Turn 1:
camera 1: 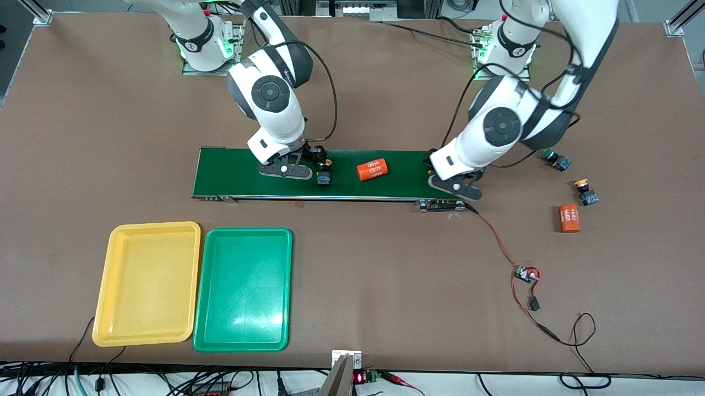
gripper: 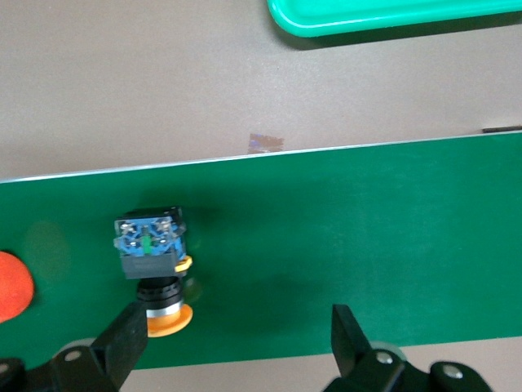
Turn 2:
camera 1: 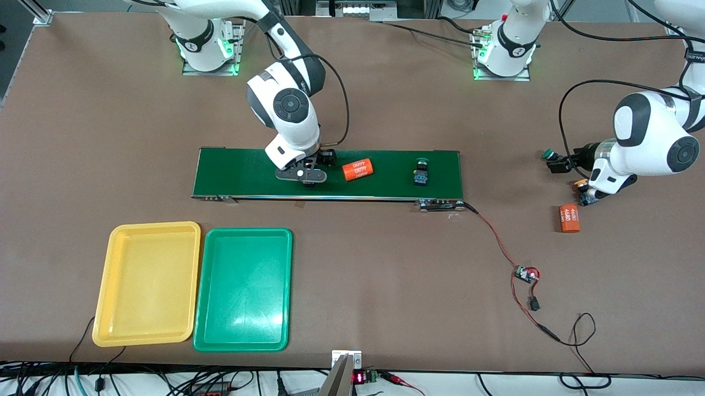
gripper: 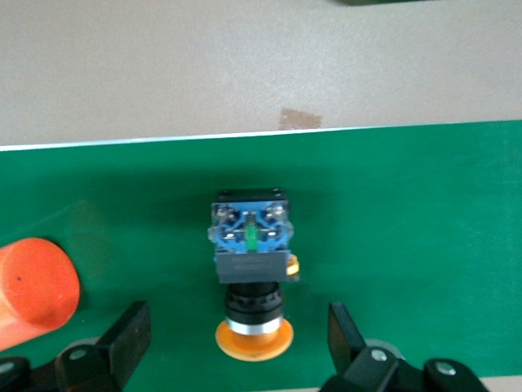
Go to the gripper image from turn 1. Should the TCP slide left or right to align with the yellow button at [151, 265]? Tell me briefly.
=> Left, as far as I can tell.
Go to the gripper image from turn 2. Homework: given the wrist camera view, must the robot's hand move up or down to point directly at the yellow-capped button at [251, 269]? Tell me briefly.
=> Up, in the camera frame.
